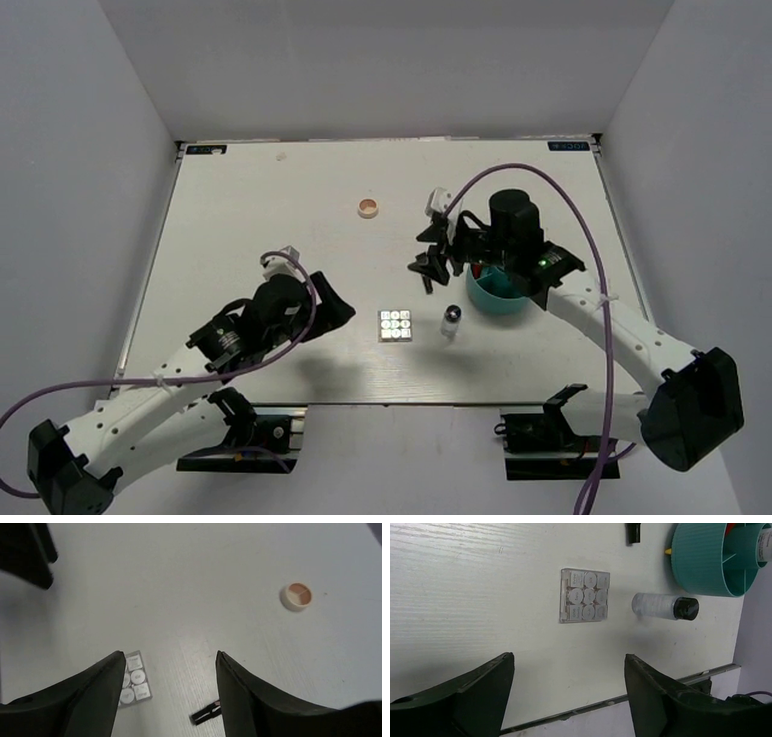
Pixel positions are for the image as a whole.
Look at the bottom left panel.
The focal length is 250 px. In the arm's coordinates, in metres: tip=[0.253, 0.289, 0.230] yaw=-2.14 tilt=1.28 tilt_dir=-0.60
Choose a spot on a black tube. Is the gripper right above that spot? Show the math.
Black tube: at (207, 714)
Going straight down, the gripper lands at: (159, 699)
Gap right in the image ≈ 0.064 m
Gap up in the image ≈ -0.021 m
Image right, in the arm's axes = (cos(yaw), sin(yaw)) = (cos(-2.14), sin(-2.14)) = (-0.539, -0.842)
Image up, in the arm's axes = (-sin(yaw), cos(yaw)) = (0.842, -0.539)
Move = gap right × image right + gap up × image up = 0.064 × (-0.539, -0.842) + (-0.021) × (0.842, -0.539) = (-0.052, -0.043) m
New position = tip + move = (0.253, 0.289) + (-0.052, -0.043) = (0.201, 0.246) m
Distance to move = √((-0.052)² + (-0.043)²) = 0.067 m
Lined up (within 0.02 m)? 0.067 ≥ 0.02, so no
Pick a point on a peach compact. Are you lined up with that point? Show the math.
Peach compact: at (296, 597)
Going straight down, the gripper lands at: (159, 699)
Gap right in the image ≈ 0.221 m
Gap up in the image ≈ 0.166 m
Image right, in the arm's axes = (cos(yaw), sin(yaw)) = (cos(-2.14), sin(-2.14)) = (-0.539, -0.842)
Image up, in the arm's axes = (-sin(yaw), cos(yaw)) = (0.842, -0.539)
Move = gap right × image right + gap up × image up = 0.221 × (-0.539, -0.842) + 0.166 × (0.842, -0.539) = (0.021, -0.276) m
New position = tip + move = (0.253, 0.289) + (0.021, -0.276) = (0.274, 0.013) m
Distance to move = √(0.021² + (-0.276)²) = 0.277 m
Lined up (within 0.02 m)? 0.277 ≥ 0.02, so no
